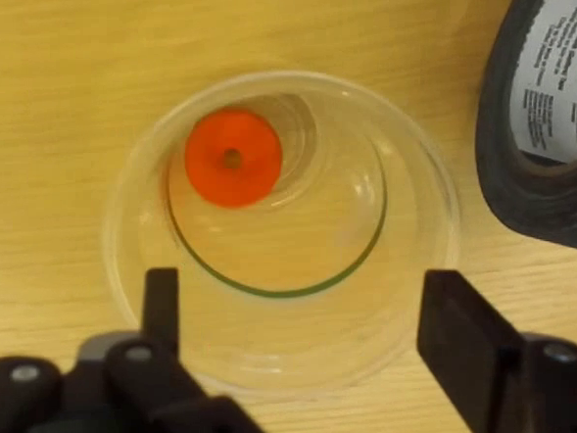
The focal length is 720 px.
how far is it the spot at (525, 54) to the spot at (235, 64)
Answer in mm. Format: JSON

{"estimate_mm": 105}

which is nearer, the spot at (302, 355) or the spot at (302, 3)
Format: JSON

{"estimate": "spot at (302, 3)"}

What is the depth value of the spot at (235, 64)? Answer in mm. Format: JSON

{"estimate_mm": 283}

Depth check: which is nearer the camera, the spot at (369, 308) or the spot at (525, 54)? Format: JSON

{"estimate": "spot at (525, 54)"}

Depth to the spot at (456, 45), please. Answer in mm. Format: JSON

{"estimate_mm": 292}

